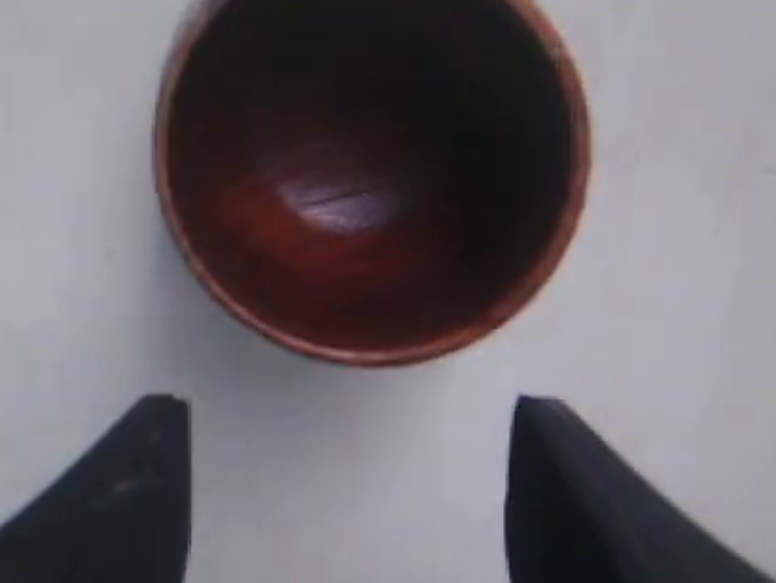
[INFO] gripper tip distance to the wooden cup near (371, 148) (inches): 4
